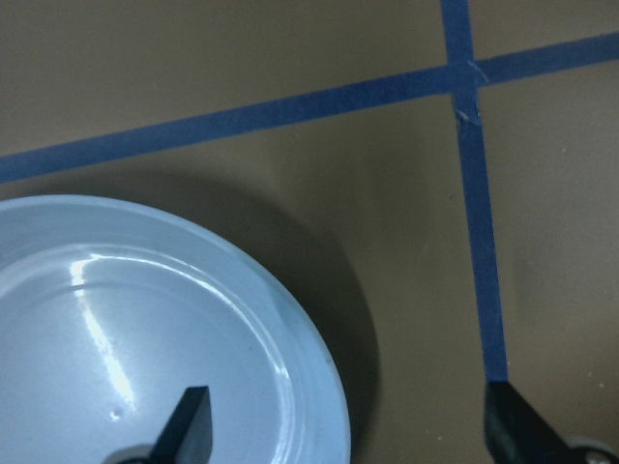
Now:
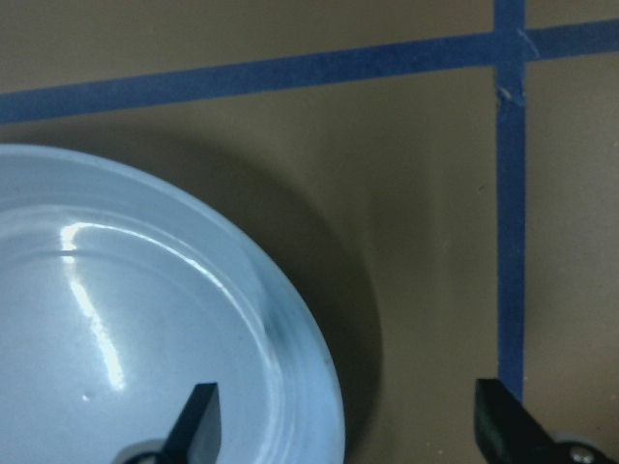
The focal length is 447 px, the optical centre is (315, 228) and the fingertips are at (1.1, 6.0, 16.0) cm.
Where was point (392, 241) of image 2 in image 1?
[377, 250]
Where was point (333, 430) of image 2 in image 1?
[339, 424]
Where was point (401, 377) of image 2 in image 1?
[397, 371]
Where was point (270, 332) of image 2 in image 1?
[277, 341]
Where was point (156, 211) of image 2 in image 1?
[169, 241]
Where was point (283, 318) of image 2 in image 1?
[287, 327]
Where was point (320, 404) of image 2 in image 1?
[326, 401]
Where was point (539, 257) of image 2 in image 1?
[508, 254]
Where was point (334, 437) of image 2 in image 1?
[340, 431]
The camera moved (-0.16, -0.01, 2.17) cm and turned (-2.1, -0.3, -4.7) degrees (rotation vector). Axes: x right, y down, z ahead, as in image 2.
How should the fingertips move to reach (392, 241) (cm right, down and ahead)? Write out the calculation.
Match in image 1: (377, 250)
Lens distortion: small, but the parallax is too slight for a reliable depth
Estimated depth ~ 16.2 cm
Right of the camera = (x - centre x) * depth / focal length = (392 - 315) * 16.2 / 447 = 2.8 cm
Down from the camera = (y - centre y) * depth / focal length = (241 - 228) * 16.2 / 447 = 0.5 cm
Offset = (right, down, depth) - fingertips = (2.8, 0.5, 16.2) - (1.1, 6.0, 16.0) = (1.7, -5.5, 0.2) cm
Would closing now pinch that exact spot? no
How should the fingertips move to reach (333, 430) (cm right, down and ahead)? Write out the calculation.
Match in image 1: (339, 424)
Lens distortion: small
Corrected for the turn = (339, 424) rotated by (2.1, 0.3, 4.7) degrees = (326, 406)
Parallax in y = 406 - 430 = -24 px
Pixels from centre = 406 - 228 = 178 px
Depth = (focal length * move down - pixels from centre * move ahead) / parallax = (447 * (-0.01) - 178 * 2.17) / (-24) = (-4.47 - 386.26) / (-24) = -390.73 / (-24) = 16.3 cm
Right of the camera = (x - centre x) * depth / focal length = (333 - 315) * 16.3 / 447 = 0.7 cm
Down from the camera = (y - centre y) * depth / focal length = (430 - 228) * 16.3 / 447 = 7.4 cm
Offset = (right, down, depth) - fingertips = (0.7, 7.4, 16.3) - (1.1, 6.0, 16.0) = (-0.4, 1.4, 0.3) cm
Would closing now pinch that exact spot? maybe
